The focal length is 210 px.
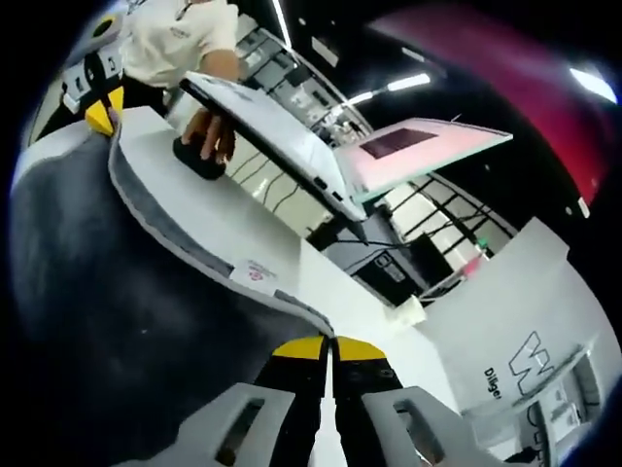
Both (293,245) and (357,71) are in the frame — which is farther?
(357,71)

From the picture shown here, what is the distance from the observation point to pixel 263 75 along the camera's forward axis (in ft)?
12.350

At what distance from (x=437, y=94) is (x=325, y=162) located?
396.8 centimetres

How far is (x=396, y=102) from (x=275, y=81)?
116.58 inches

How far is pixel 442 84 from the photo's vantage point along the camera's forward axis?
2235mm

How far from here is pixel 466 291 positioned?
6.564 ft

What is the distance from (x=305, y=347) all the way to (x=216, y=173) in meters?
0.272

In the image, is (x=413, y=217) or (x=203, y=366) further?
(x=413, y=217)

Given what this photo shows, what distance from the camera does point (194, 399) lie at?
9.1 cm

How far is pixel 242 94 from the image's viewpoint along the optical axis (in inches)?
8.45

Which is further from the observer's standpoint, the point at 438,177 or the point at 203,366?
the point at 438,177

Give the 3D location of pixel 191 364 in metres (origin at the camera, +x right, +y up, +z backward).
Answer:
(-0.093, -0.087, -0.108)

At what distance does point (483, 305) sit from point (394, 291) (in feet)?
3.765

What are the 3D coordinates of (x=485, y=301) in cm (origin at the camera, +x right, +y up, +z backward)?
(188.3, -66.8, -176.1)

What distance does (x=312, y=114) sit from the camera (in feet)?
14.329

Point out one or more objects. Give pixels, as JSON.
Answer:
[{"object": "towel", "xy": [106, 311]}, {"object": "white label", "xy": [255, 275]}]

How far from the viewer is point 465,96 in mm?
2043

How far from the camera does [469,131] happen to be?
0.217 m
